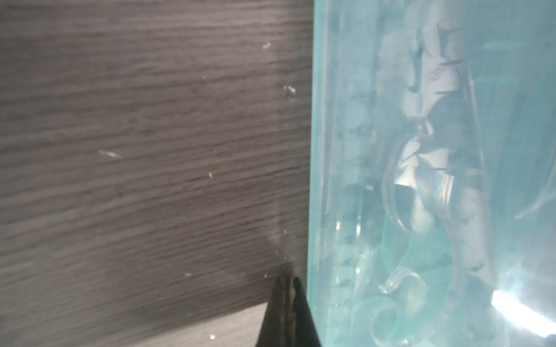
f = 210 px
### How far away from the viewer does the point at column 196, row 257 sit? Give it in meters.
0.079 metres.

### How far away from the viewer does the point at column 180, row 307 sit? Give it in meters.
0.083 metres.

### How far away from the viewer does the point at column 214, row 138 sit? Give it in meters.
0.069 metres.

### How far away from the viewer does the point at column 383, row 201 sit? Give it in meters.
0.087 metres.

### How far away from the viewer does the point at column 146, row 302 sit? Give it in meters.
0.078 metres.

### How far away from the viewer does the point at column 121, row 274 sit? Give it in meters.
0.073 metres.

